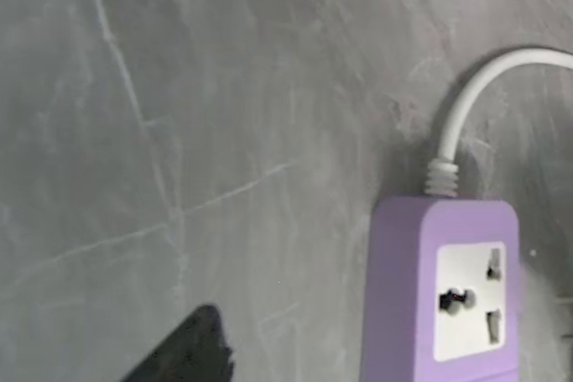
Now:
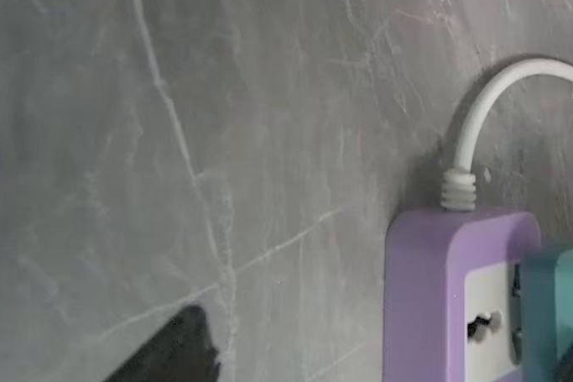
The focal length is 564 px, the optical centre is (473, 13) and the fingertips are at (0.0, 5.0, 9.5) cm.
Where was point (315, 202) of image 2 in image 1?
[265, 155]
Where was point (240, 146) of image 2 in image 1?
[189, 98]
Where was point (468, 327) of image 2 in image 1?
[440, 299]
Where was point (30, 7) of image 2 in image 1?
out of view
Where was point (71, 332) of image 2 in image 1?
[23, 255]
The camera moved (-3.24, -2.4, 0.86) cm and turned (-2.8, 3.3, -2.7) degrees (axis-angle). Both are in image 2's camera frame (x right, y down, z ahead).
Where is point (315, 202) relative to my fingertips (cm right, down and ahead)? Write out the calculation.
Same point in image 1: (265, 155)
Lens distortion: small
Corrected for the turn = (265, 155) rotated by (2.8, -3.3, 2.7) degrees = (224, 118)
Shift in x = 224 - 315 = -91 px
Pixels from centre = 224 - 473 = -249 px
Depth = (focal length * move right - pixels from centre * move ahead) / shift = (564 * (-3.24) - (-249) * 0.86) / (-91) = (-1827.36 - (-214.14)) / (-91) = -1613.22 / (-91) = 17.7 cm
Right of the camera ≈ -5.0 cm
Down from the camera ≈ 5.6 cm
From the fingertips = (right, down, depth) - fingertips = (-5.0, 5.6, 17.7) - (0.0, 5.0, 9.5) = (-5.0, 0.6, 8.2) cm
Between the fingers? no
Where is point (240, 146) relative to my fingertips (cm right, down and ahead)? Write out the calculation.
Same point in image 1: (189, 98)
Lens distortion: small
Corrected for the turn = (189, 98) rotated by (2.8, -3.3, 2.7) degrees = (146, 58)
Shift in x = 146 - 240 = -94 px
Pixels from centre = 146 - 473 = -327 px
Depth = (focal length * move right - pixels from centre * move ahead) / shift = (564 * (-3.24) - (-327) * 0.86) / (-94) = (-1827.36 - (-281.22)) / (-94) = -1546.14 / (-94) = 16.4 cm
Right of the camera ≈ -6.8 cm
Down from the camera ≈ 3.6 cm
From the fingertips = (right, down, depth) - fingertips = (-6.8, 3.6, 16.4) - (0.0, 5.0, 9.5) = (-6.8, -1.4, 6.9) cm
Between the fingers? no
